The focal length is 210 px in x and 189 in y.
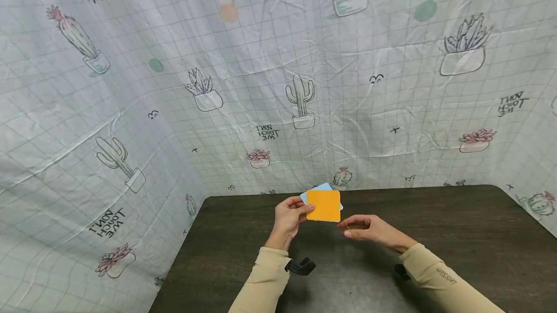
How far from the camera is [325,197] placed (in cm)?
51.2

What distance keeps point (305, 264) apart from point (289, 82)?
0.46 m

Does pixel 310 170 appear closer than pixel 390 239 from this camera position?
No

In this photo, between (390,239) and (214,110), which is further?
(214,110)

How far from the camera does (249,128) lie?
2.051 ft

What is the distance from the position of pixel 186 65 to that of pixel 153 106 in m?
0.17

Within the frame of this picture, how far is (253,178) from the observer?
748 millimetres

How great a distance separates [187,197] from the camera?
72.0 cm

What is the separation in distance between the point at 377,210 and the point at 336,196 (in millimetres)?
253

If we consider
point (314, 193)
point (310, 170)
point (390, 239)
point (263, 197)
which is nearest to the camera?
point (390, 239)

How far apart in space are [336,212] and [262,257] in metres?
0.20

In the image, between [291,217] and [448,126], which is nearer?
[291,217]

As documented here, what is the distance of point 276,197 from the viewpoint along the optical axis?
0.79m

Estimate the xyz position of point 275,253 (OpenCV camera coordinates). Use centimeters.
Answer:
(1.2, 22.7, 44.2)

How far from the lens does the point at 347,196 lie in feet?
2.42

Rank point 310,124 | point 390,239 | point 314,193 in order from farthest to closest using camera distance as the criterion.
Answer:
point 310,124 > point 314,193 > point 390,239

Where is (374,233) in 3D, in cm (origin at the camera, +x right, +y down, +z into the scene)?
(22.9, 18.8, 46.1)

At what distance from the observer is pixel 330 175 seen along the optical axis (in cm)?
70.0

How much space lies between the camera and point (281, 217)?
48.8cm

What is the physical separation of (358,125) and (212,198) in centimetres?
60.2

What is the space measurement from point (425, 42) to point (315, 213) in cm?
47.6

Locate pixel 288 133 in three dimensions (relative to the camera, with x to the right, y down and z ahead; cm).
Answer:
(5.5, -7.4, 61.0)

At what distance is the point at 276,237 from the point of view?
0.46 meters
